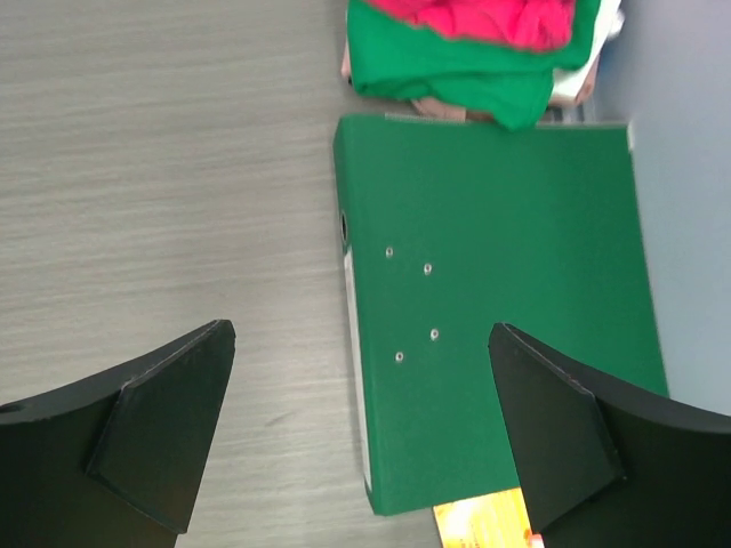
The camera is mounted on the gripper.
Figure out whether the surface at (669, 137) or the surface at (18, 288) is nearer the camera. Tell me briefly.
Should be the surface at (669, 137).
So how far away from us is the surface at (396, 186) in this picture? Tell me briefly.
The surface at (396, 186) sits about 36.2 centimetres away.
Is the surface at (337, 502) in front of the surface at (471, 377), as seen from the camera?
no
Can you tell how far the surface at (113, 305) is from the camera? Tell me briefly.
Roughly 42.7 centimetres.
